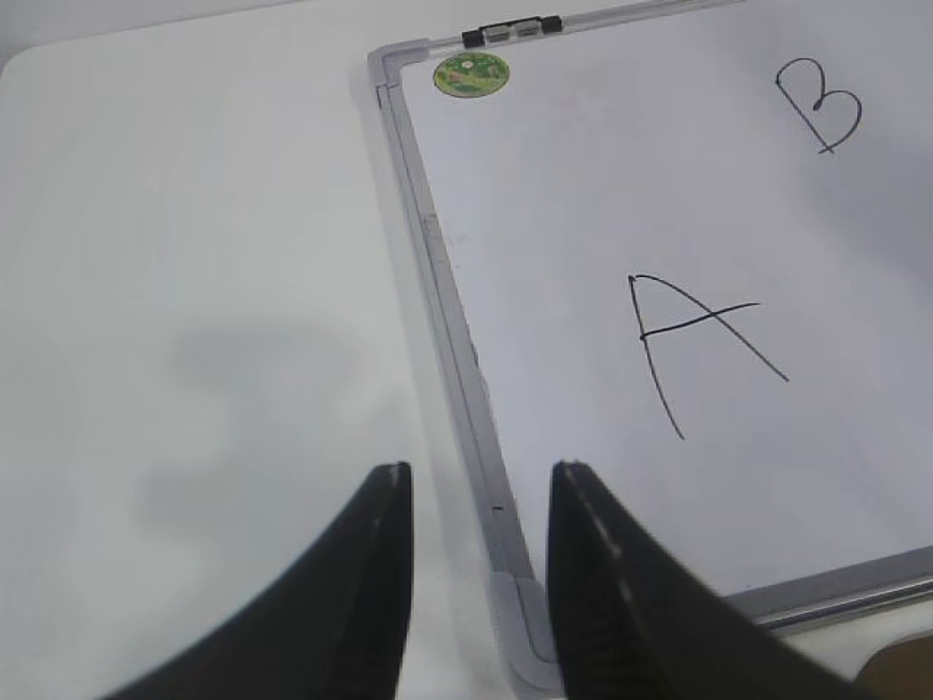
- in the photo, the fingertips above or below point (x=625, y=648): above
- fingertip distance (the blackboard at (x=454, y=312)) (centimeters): 30.5
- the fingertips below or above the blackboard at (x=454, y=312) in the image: below
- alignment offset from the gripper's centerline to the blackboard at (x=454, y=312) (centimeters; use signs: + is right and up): -1.2, -6.8
